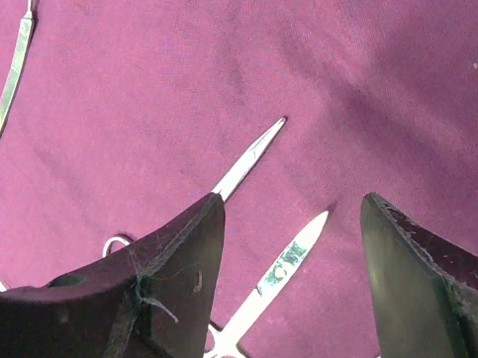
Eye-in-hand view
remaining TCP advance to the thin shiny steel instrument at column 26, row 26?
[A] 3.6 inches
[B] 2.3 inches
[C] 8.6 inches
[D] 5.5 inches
[D]
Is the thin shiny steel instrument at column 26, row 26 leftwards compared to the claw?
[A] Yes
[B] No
[A]
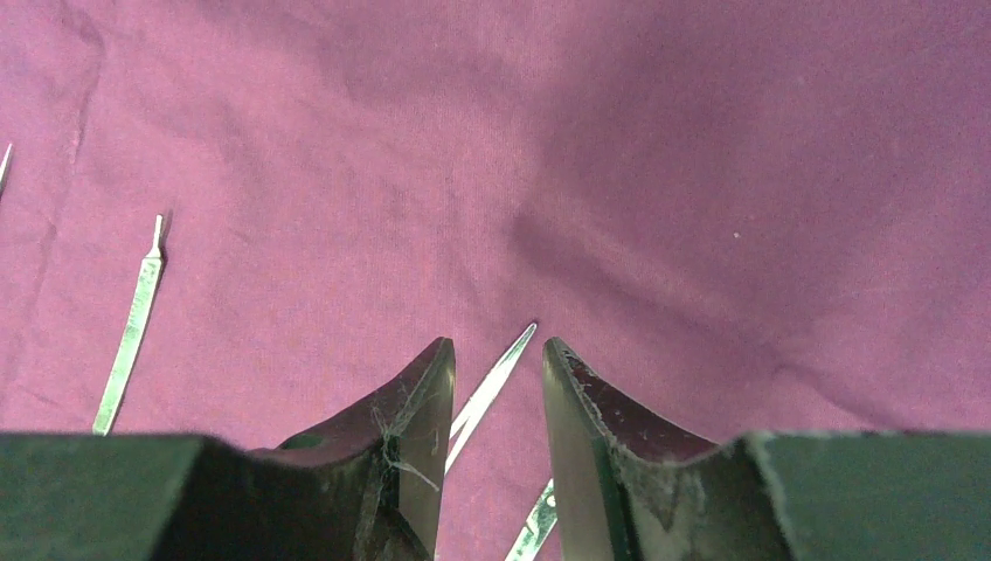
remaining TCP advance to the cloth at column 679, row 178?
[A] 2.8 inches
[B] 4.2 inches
[A]
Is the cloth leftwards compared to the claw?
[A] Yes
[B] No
[B]
